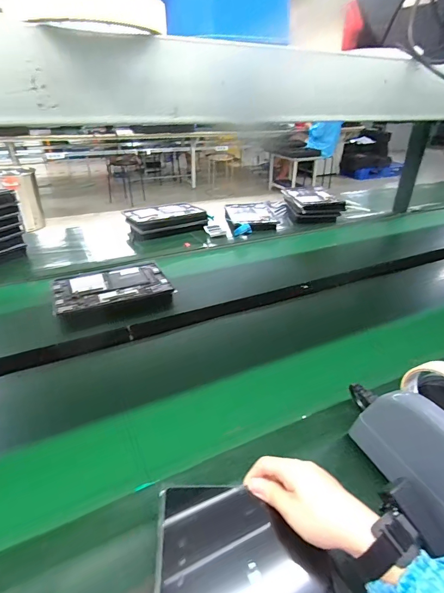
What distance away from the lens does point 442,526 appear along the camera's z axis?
0.379m

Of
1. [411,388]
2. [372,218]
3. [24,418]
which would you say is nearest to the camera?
[411,388]

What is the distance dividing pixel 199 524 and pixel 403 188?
1425mm

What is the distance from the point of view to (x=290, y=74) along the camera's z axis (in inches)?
15.15

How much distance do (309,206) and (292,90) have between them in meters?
0.921

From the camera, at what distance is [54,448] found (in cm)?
64.2

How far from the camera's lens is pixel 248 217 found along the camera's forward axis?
1.309 metres

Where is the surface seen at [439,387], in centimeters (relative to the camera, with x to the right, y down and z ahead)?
(26.8, 11.2, 43.4)

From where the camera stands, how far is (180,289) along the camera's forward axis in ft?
2.728

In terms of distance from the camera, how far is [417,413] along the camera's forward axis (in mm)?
398

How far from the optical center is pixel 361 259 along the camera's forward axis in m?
1.625

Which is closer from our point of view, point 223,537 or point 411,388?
point 223,537

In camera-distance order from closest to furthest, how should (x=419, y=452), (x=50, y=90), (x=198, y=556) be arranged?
(x=50, y=90) < (x=198, y=556) < (x=419, y=452)

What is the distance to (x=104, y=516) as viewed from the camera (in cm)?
40.4

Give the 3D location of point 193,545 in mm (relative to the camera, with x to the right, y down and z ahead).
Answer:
(-28, 247, 349)

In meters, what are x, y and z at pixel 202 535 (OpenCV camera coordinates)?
(-0.020, 0.242, 0.356)

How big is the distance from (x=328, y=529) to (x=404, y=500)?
0.469 feet

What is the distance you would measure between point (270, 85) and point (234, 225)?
796 mm

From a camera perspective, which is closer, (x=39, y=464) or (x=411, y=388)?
(x=411, y=388)

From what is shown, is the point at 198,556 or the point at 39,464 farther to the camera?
the point at 39,464

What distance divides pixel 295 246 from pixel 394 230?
19.03 inches

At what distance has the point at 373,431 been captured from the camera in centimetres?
45.3

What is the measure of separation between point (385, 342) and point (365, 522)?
848 mm
